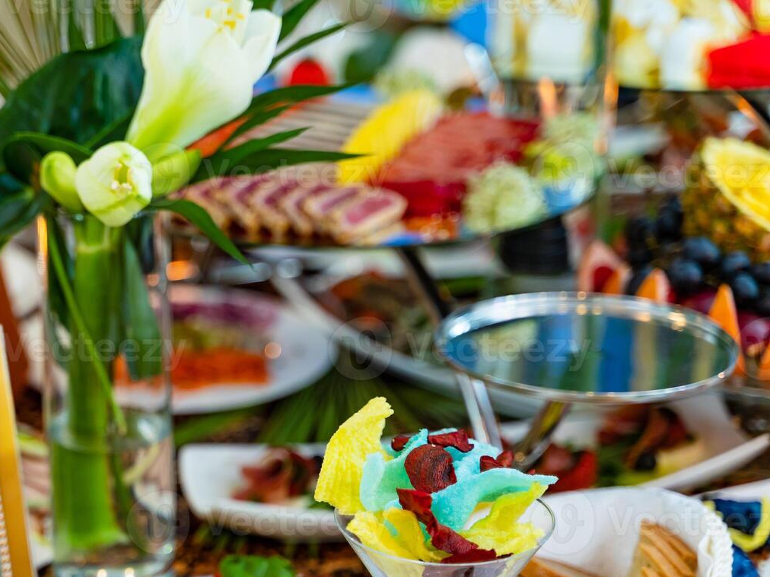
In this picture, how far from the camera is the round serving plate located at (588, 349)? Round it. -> About 1.18 m.
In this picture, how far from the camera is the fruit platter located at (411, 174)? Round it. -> About 1.36 m.
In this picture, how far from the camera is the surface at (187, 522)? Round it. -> About 1.20 m.
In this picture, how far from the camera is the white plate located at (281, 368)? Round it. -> About 1.40 m.
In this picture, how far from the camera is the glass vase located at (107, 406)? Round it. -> About 1.09 m.
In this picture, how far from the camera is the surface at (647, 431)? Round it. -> About 1.26 m.
